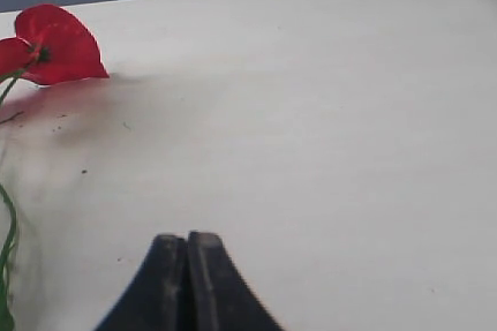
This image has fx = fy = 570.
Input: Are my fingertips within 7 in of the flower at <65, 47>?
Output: No
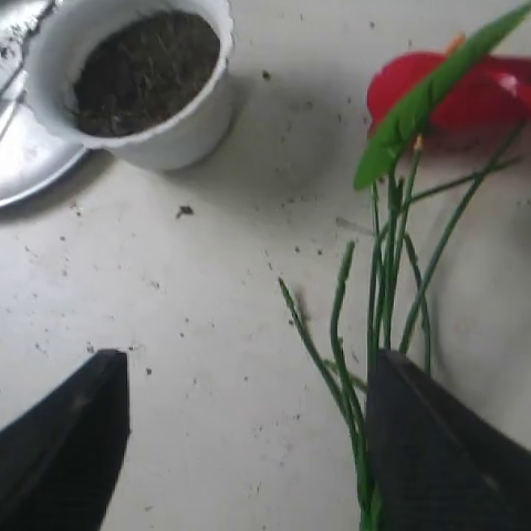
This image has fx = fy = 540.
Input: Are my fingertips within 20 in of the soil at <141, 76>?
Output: Yes
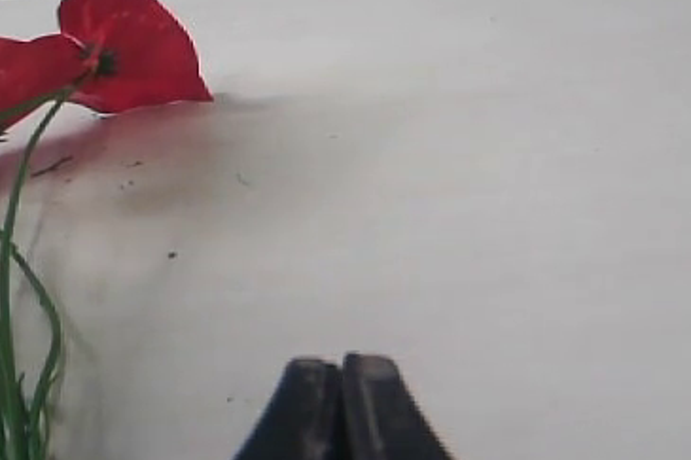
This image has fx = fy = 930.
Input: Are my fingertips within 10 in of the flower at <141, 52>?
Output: No
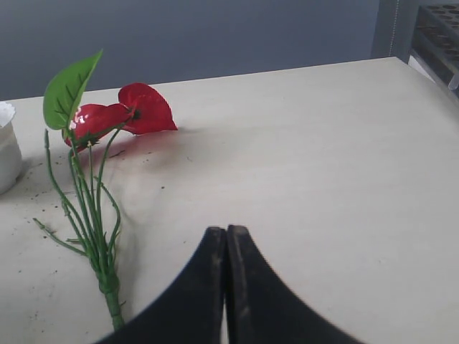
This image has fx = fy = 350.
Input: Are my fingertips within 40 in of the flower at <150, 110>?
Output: Yes
